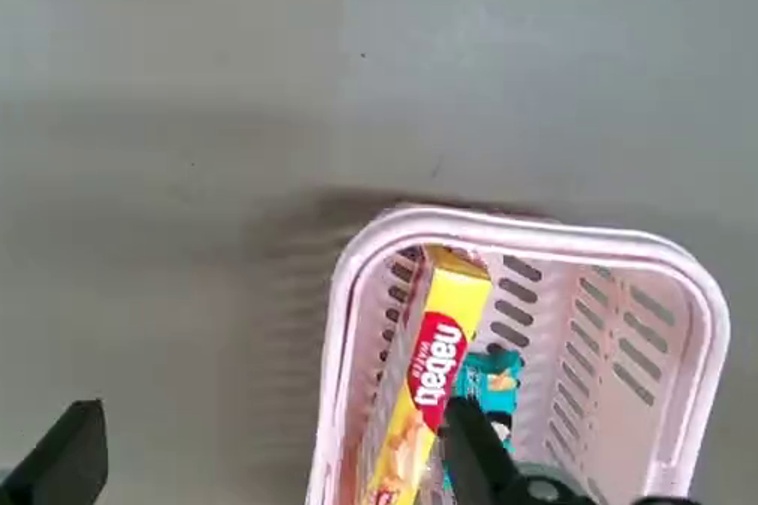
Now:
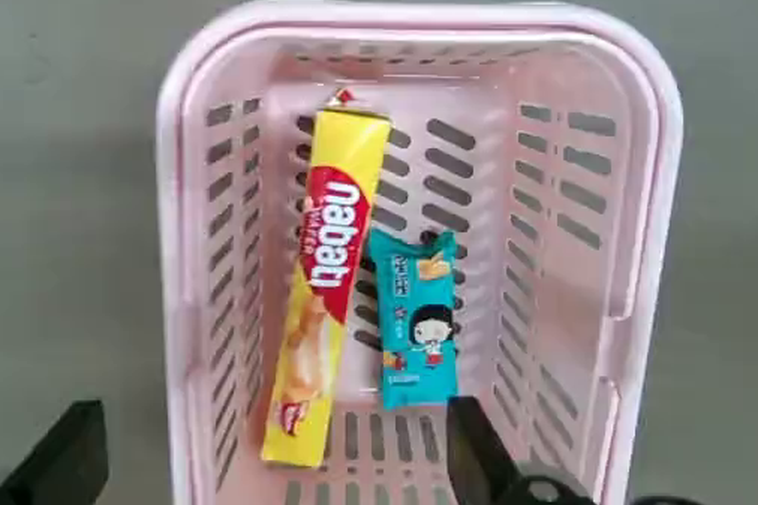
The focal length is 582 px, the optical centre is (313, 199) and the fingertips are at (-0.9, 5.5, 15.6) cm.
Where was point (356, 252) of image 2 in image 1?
[453, 379]
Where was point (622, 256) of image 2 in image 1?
[671, 420]
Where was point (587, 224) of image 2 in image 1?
[642, 382]
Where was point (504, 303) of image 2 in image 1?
[553, 411]
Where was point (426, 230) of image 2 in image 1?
[492, 342]
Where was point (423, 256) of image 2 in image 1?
[493, 372]
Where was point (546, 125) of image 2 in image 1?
[608, 285]
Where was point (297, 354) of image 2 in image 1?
[396, 454]
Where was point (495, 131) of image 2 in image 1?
[559, 269]
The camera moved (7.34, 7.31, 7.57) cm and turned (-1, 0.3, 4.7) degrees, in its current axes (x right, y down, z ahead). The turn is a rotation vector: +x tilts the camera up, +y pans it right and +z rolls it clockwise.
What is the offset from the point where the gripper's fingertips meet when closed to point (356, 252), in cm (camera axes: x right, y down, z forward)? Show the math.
Same point in image 1: (453, 379)
Lens distortion: small
With the camera's turn undone = (453, 379) rotated by (1, -0.3, -4.7) degrees = (463, 356)
Parallax in x = 463 - 356 = 107 px
Pixels from centre = 463 - 313 = 150 px
Depth = (focal length × move right - pixels from centre × move ahead) / parallax = (582 × 7.34 - 150 × 7.57) / 107 = (4271.88 - 1135.5) / 107 = 3136.38 / 107 = 29.3 cm
Right of the camera = (x - centre x) × depth / focal length = (356 - 313) × 29.3 / 582 = 2.2 cm
Down from the camera = (y - centre y) × depth / focal length = (252 - 199) × 29.3 / 582 = 2.7 cm
From the fingertips = (right, down, depth) - fingertips = (2.2, 2.7, 29.3) - (-0.9, 5.5, 15.6) = (3.1, -2.8, 13.7) cm
Between the fingers? no
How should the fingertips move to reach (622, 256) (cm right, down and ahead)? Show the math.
Same point in image 1: (671, 420)
Lens distortion: small
With the camera's turn undone = (671, 420) rotated by (1, -0.3, -4.7) degrees = (681, 378)
Parallax in y = 378 - 256 = 122 px
Pixels from centre = 378 - 199 = 179 px
Depth = (focal length × move down - pixels from centre × move ahead) / parallax = (582 × 7.31 - 179 × 7.57) / 122 = (4254.42 - 1355.03) / 122 = 2899.39 / 122 = 23.8 cm
Right of the camera = (x - centre x) × depth / focal length = (622 - 313) × 23.8 / 582 = 12.6 cm
Down from the camera = (y - centre y) × depth / focal length = (256 - 199) × 23.8 / 582 = 2.3 cm
From the fingertips = (right, down, depth) - fingertips = (12.6, 2.3, 23.8) - (-0.9, 5.5, 15.6) = (13.5, -3.2, 8.2) cm
Between the fingers? no
